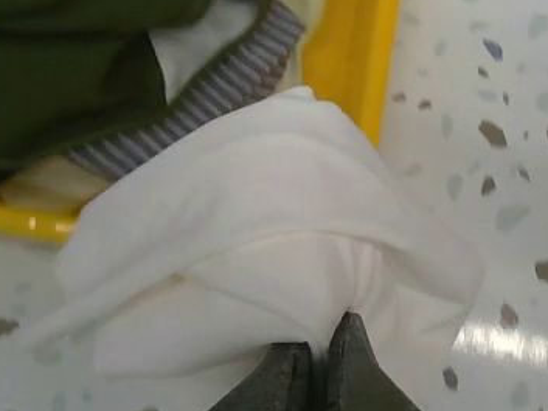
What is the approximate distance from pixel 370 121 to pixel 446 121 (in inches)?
3.47

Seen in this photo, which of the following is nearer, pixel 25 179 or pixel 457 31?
pixel 25 179

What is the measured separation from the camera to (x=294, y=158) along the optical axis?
143mm

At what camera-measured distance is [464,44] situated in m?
0.372

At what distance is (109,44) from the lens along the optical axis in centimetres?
25.1

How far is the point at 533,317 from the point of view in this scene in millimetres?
345

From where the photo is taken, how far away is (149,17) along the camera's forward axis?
25.0 centimetres

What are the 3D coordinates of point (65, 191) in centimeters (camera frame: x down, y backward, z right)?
(-0.6, -30.1, -9.6)

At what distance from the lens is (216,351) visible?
0.140 meters

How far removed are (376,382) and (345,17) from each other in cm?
29.9

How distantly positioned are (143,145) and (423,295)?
0.166 meters

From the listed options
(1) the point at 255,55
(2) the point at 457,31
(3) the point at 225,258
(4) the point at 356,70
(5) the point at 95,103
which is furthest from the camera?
(2) the point at 457,31

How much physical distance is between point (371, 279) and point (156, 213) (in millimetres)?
55

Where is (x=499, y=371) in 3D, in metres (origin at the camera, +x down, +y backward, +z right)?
(0.098, -0.339, 0.132)

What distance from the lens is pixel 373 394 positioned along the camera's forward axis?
0.091 meters

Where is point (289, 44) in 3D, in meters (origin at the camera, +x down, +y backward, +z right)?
(-0.077, -0.294, 0.008)

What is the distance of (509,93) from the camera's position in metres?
0.367

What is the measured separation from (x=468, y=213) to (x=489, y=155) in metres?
0.039

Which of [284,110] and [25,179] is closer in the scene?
[284,110]

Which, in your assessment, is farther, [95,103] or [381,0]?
[381,0]

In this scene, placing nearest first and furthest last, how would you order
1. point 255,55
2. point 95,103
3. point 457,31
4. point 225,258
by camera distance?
point 225,258 → point 95,103 → point 255,55 → point 457,31

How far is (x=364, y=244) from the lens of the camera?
0.466 ft

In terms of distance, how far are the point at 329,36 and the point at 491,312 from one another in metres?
0.189
